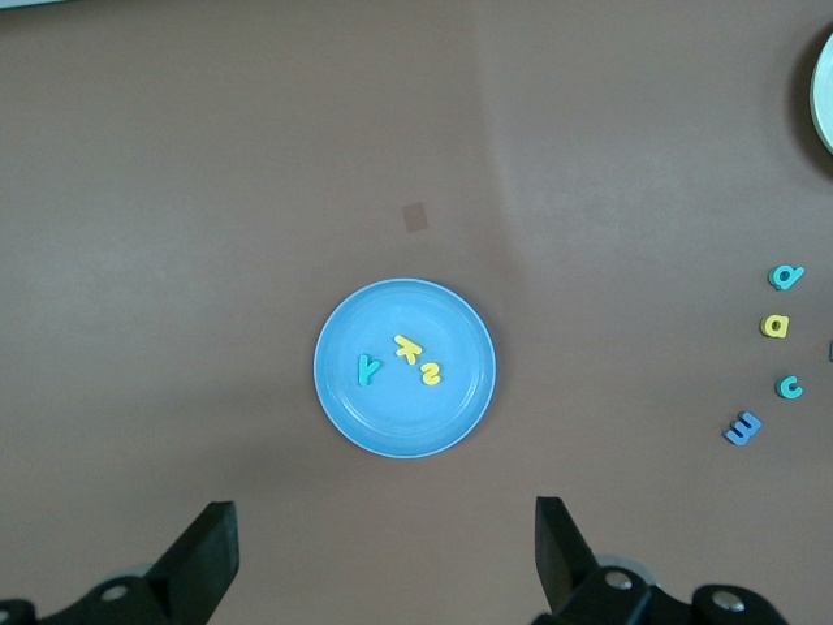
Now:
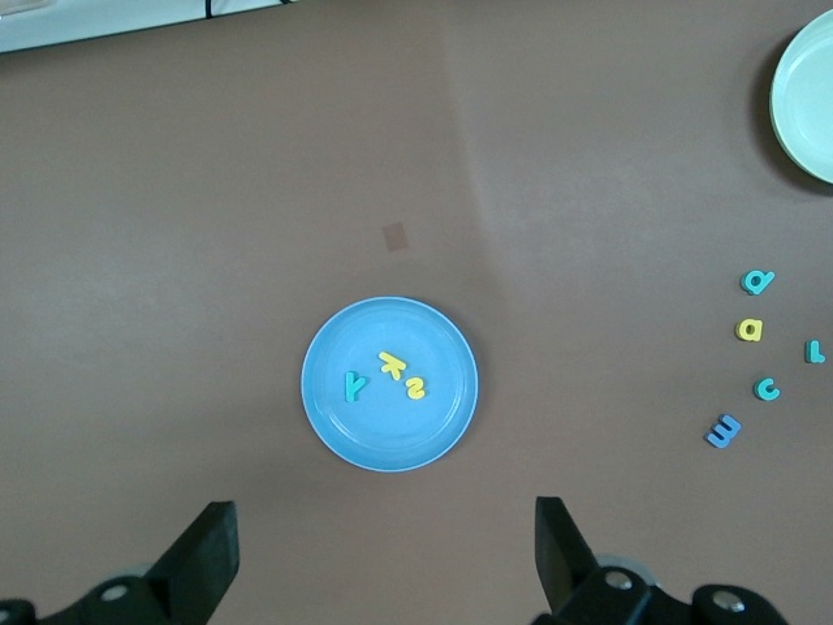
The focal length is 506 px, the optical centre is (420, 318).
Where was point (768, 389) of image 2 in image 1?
[791, 388]
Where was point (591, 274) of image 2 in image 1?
[615, 262]
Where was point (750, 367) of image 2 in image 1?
[773, 364]
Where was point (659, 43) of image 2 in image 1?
[697, 24]
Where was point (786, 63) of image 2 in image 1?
[830, 48]
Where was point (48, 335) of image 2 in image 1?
[53, 306]
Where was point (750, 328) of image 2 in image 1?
[776, 325]
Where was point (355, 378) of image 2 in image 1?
[369, 361]
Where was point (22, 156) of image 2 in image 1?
[28, 119]
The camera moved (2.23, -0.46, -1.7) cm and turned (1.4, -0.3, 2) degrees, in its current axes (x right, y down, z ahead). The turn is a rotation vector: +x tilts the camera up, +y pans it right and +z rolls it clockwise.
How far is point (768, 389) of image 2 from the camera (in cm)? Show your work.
Same point in image 1: (791, 388)
Lens distortion: small
Without the rotation = (791, 388) rotated by (-1.4, 0.3, -2) degrees = (799, 388)
Parallax in x = 799 - 768 = 31 px
Pixels from centre = 799 - 420 = 379 px
Depth = (focal length * move right - pixels from centre * move ahead) / parallax = (506 * 2.23 - 379 * (-1.7)) / 31 = (1128.38 - (-644.3)) / 31 = 1772.68 / 31 = 57.2 cm
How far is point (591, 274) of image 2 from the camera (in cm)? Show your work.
Same point in image 1: (615, 262)
Lens distortion: small
Without the rotation = (615, 262) rotated by (-1.4, 0.3, -2) degrees = (616, 268)
Parallax in x = 616 - 591 = 25 px
Pixels from centre = 616 - 420 = 196 px
Depth = (focal length * move right - pixels from centre * move ahead) / parallax = (506 * 2.23 - 196 * (-1.7)) / 25 = (1128.38 - (-333.2)) / 25 = 1461.58 / 25 = 58.5 cm
